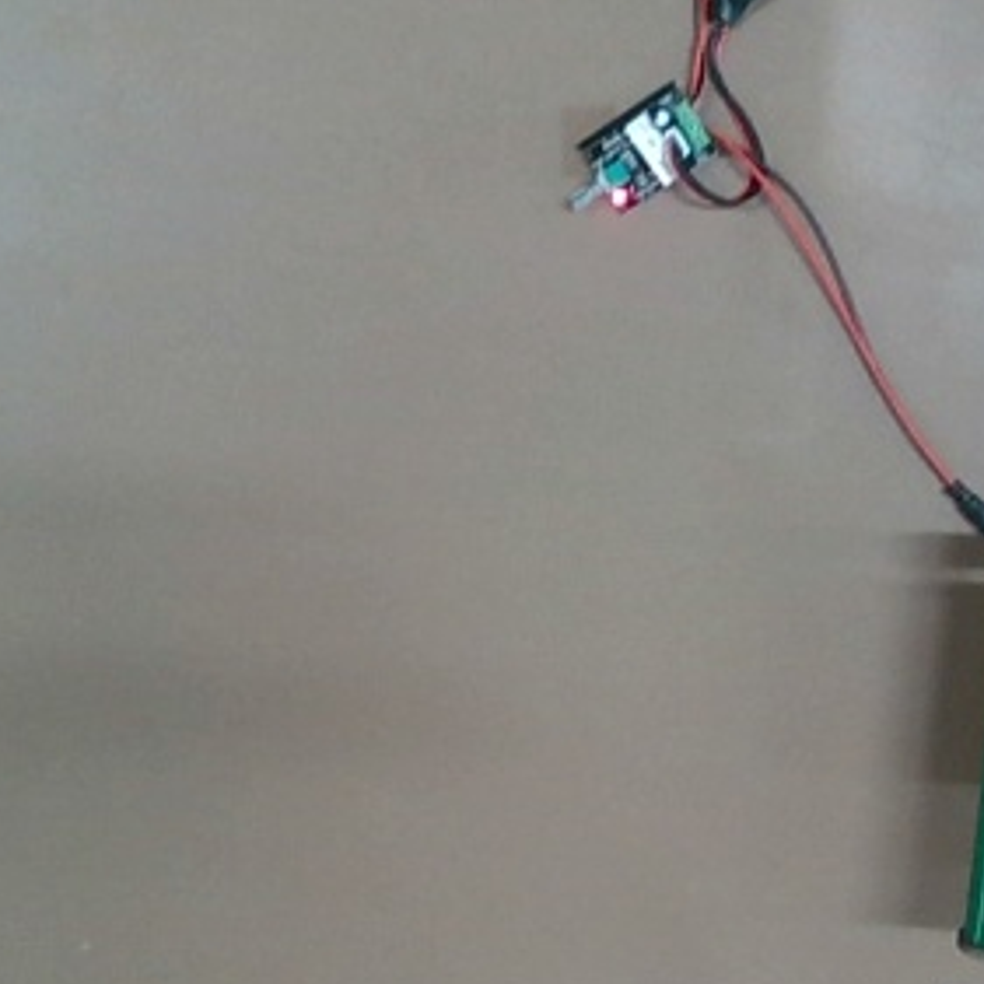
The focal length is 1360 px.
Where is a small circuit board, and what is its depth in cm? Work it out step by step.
Pixel: (635, 159)
Opposite edges: (571, 199), (699, 114)
Size in the image = √((699 − 571)² + (199 − 114)²) = 154 px
Physical size ≈ 6.6 cm
Depth = focal length × physical size / size in the image = 1360 × 6.6 / 154 = 58.3 cm
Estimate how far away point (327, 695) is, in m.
0.621
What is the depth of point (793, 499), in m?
0.613
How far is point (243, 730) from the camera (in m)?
0.622
